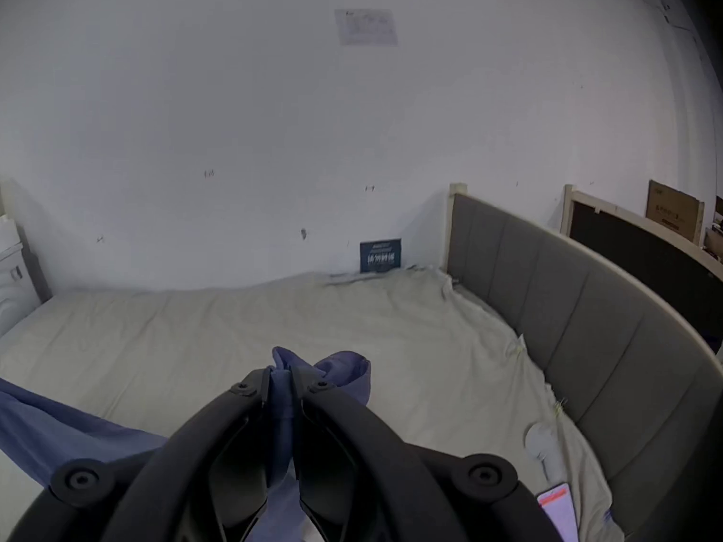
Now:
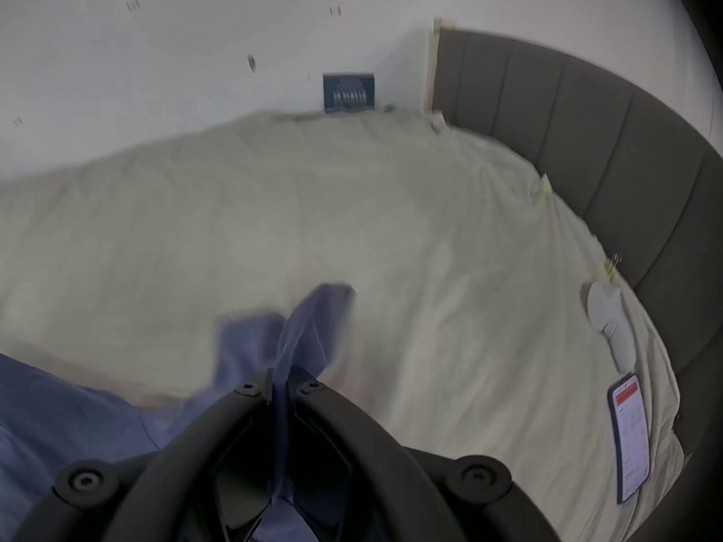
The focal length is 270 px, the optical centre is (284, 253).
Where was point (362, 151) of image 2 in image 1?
[382, 327]
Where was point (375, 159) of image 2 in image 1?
[390, 336]
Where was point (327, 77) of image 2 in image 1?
[363, 244]
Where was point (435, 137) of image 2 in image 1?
[441, 303]
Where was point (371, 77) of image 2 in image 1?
[398, 241]
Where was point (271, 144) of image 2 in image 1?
[316, 315]
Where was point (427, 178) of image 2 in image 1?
[425, 352]
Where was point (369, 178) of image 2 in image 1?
[383, 355]
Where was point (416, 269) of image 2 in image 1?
[400, 426]
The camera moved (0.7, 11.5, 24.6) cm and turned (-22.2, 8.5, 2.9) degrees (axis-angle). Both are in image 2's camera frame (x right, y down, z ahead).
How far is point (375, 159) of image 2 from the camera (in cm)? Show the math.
Same point in image 1: (390, 336)
Lens distortion: too large to triangulate
Estimated depth ≈ 47.9 cm
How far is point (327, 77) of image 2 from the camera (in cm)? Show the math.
Same point in image 1: (363, 244)
Lens distortion: too large to triangulate
Estimated depth ≈ 75.9 cm
